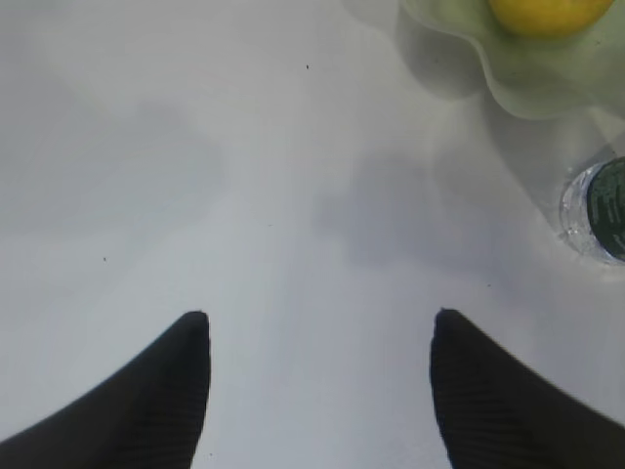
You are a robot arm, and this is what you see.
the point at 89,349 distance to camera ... 25.4 centimeters
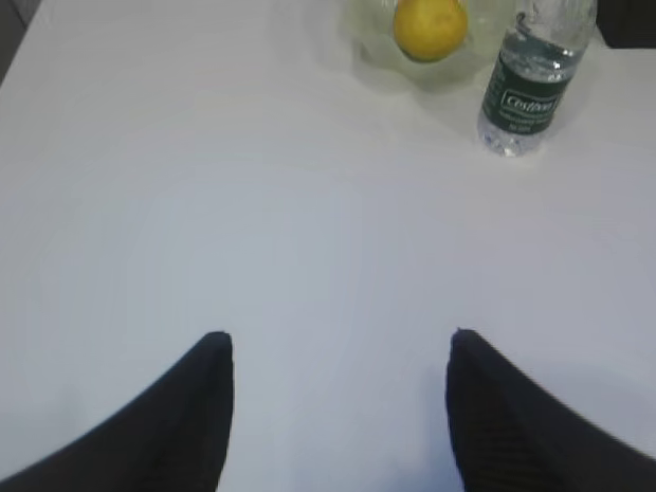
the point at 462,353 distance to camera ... 10.6 centimeters
